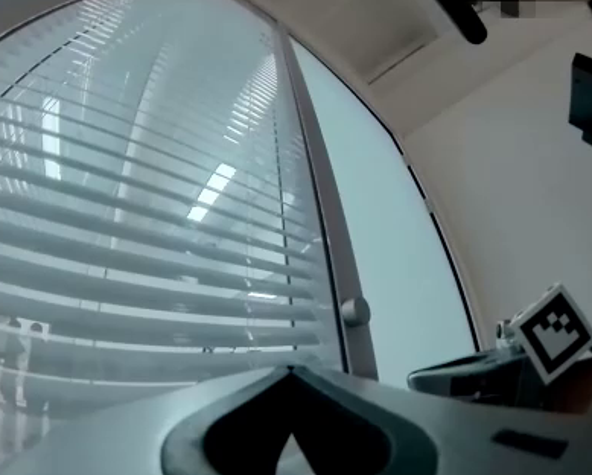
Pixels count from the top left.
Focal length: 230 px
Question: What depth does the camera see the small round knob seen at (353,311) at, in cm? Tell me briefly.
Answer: I'd estimate 21.5 centimeters.

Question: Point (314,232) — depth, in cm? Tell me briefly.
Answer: About 26.2 centimeters from the camera.

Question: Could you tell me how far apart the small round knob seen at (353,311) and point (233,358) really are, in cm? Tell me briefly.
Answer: Just about 12.4 centimeters.

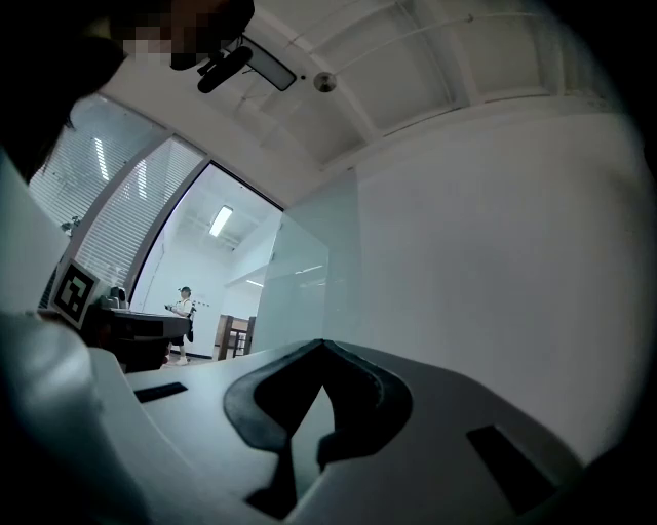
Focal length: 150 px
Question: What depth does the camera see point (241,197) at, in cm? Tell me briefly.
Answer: I'd estimate 302.2 centimeters.

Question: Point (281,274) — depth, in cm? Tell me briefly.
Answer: About 117.0 centimeters from the camera.

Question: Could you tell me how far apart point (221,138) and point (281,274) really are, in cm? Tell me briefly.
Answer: Just about 148.1 centimeters.

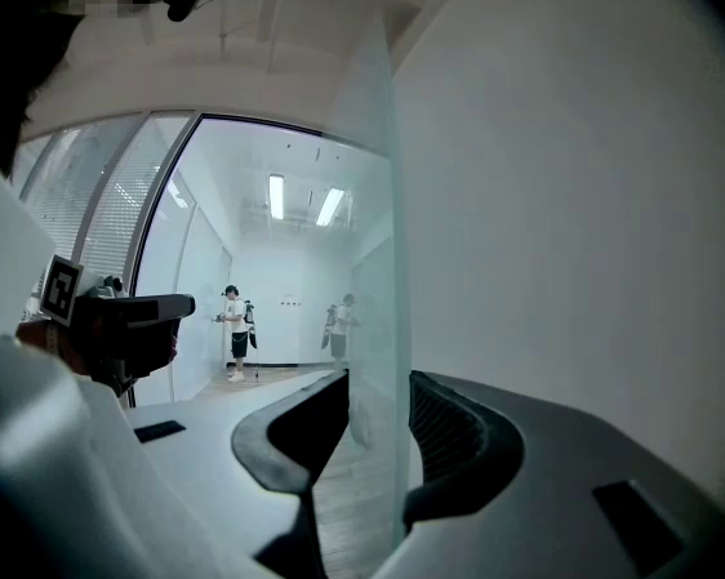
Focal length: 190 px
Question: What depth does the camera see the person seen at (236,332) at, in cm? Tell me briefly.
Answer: I'd estimate 328.6 centimeters.

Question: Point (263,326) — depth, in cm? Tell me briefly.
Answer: About 406.2 centimeters from the camera.

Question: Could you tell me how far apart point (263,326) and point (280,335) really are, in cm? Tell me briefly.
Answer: Just about 41.6 centimeters.

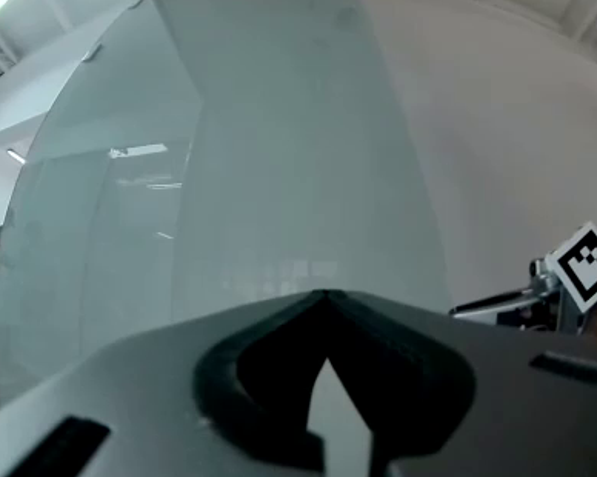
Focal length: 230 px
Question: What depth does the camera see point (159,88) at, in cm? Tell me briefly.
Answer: I'd estimate 42.1 centimeters.

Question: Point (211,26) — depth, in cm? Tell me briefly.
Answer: About 45.8 centimeters from the camera.

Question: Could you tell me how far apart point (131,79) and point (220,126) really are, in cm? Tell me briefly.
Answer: Just about 33.2 centimeters.

